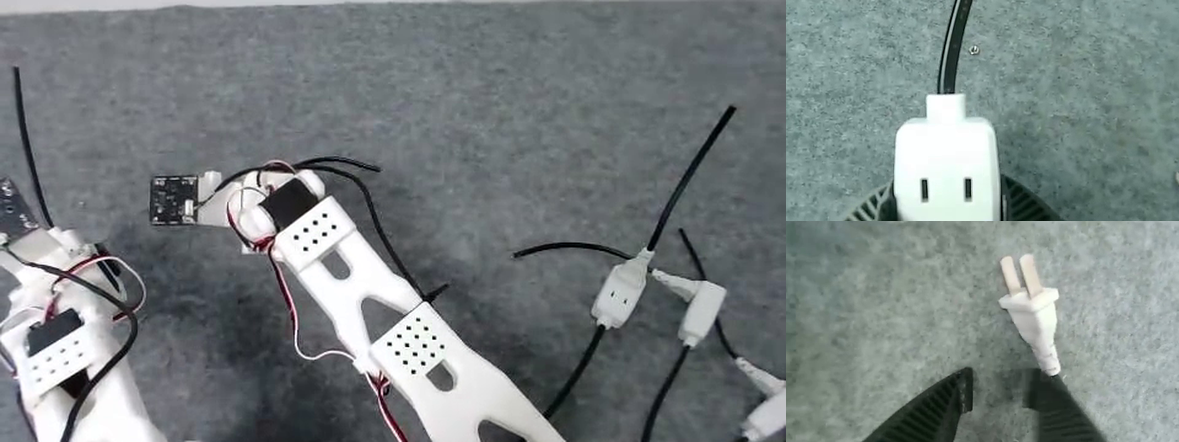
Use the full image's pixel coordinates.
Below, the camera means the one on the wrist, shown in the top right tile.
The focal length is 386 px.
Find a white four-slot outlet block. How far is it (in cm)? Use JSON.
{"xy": [945, 158], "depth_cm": 10.8}
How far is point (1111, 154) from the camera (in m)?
0.20
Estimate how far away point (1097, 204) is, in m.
0.19
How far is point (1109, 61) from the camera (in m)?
0.21
